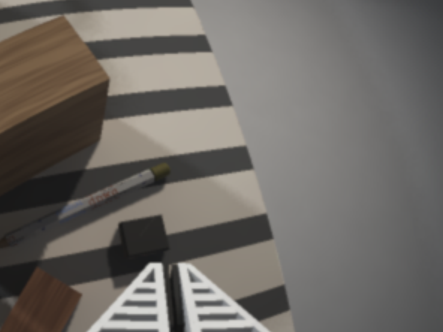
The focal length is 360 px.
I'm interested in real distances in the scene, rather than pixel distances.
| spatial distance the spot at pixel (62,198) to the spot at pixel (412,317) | 55 inches |
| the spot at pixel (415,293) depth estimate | 48 inches |
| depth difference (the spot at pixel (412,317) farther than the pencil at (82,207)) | 39 inches |
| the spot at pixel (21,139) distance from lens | 5 inches |
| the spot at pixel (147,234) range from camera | 7 inches |
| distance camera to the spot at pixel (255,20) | 53 inches |
